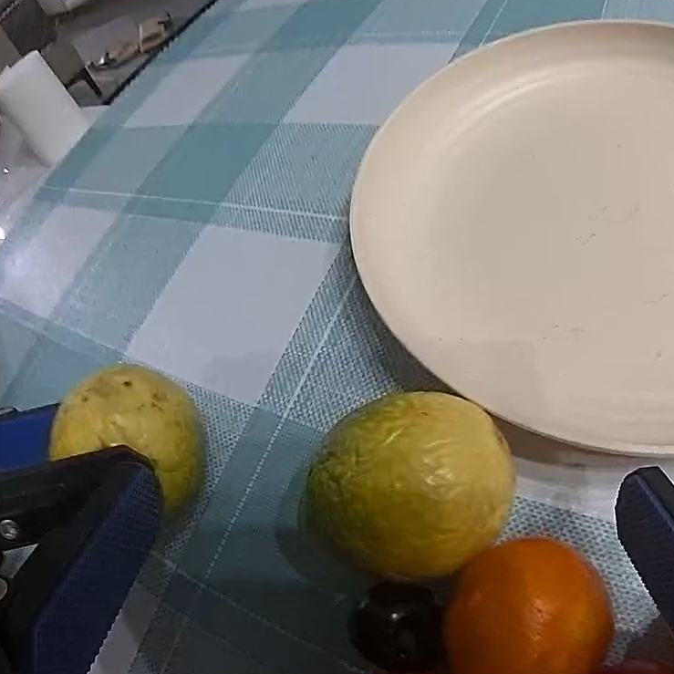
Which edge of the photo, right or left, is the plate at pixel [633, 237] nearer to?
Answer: right
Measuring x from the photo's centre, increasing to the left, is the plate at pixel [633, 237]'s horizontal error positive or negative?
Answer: negative
